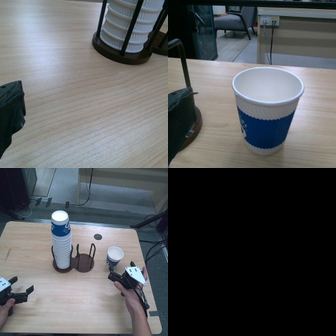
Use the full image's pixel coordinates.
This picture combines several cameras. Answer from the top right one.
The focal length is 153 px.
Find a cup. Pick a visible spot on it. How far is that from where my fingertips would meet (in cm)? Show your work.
Where the fingertips would meet: at (269, 92), depth ≈ 11.2 cm
Cup: at (268, 108), depth ≈ 14.1 cm
Forward = object depth - fingertip depth = 14.1 - 11.2 = 2.9 cm
Right of the fingertips ≈ 0.2 cm
Down from the fingertips ≈ 1.6 cm
Distance = √(forward² + right² + down²) = √(2.9² + 0.2² + 1.6²) = 3.3 cm
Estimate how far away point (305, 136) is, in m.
0.220
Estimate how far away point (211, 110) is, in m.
0.264
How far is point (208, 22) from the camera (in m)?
1.769
